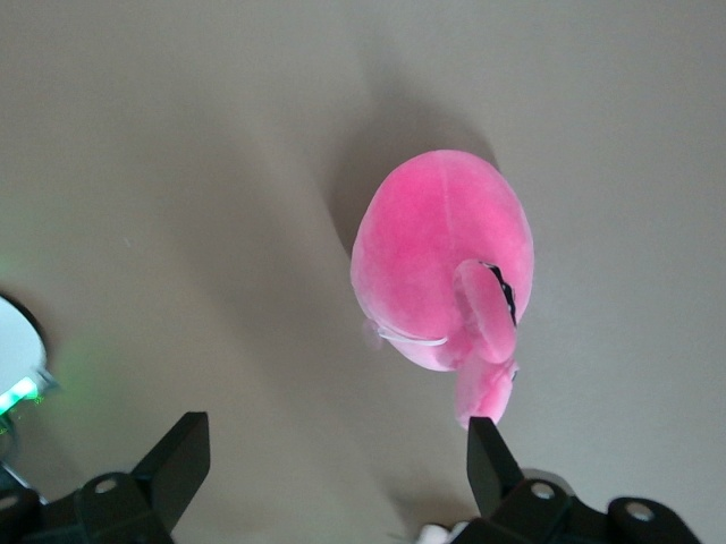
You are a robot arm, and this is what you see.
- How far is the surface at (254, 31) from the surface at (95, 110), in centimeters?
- Around 16.6 cm
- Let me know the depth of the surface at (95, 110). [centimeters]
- Around 39.2 cm
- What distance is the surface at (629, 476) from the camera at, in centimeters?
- Around 55.3 cm
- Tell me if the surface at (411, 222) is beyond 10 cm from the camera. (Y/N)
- Y
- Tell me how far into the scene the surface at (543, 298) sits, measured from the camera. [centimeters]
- Around 44.2 cm
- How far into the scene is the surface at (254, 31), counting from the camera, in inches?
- Around 13.8 in
